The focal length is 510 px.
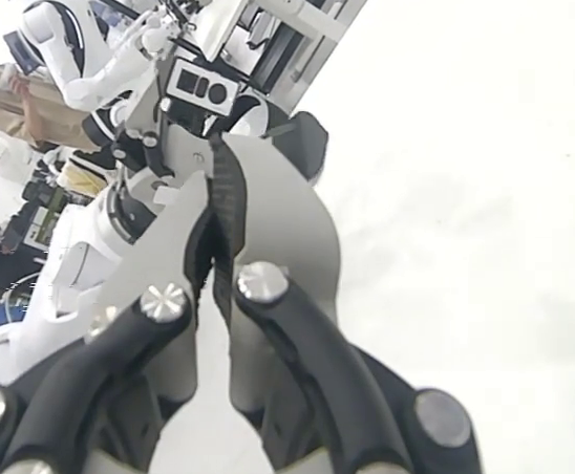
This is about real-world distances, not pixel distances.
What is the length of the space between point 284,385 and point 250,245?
0.090 ft

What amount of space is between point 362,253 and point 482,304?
122 millimetres

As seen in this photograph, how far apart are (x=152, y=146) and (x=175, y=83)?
0.291 feet

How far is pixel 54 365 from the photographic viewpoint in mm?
75

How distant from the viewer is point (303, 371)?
0.078 metres

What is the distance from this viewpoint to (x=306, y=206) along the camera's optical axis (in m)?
0.106

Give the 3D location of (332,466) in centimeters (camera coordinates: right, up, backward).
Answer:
(0.5, -2.9, -6.8)

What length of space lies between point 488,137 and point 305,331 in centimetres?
31.8

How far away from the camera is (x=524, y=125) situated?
333mm

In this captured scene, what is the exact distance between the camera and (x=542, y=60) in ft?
1.108

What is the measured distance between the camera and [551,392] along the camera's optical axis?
0.266 m

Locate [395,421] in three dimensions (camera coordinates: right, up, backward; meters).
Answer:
(0.015, -0.026, -0.076)

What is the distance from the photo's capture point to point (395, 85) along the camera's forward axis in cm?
46.6

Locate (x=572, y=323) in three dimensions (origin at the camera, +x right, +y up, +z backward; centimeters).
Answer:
(14.2, -4.1, -26.9)

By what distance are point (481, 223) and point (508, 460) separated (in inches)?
5.47

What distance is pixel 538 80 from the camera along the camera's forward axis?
335 mm

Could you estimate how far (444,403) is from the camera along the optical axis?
0.255ft
